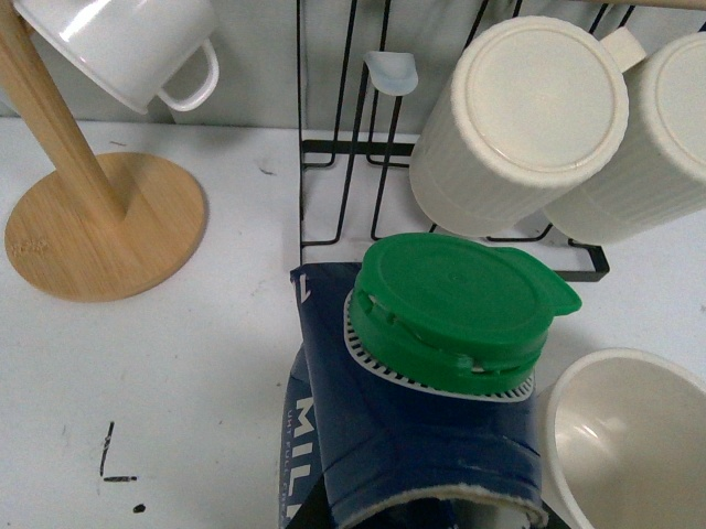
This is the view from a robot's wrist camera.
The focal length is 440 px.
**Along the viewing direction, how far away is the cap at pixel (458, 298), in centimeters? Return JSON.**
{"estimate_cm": 7.2}

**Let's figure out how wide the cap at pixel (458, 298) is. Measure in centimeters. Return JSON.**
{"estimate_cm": 3.2}

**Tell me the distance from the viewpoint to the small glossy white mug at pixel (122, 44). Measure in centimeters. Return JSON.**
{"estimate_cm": 19.9}

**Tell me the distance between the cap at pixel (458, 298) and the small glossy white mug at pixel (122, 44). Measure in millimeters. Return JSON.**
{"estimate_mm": 207}

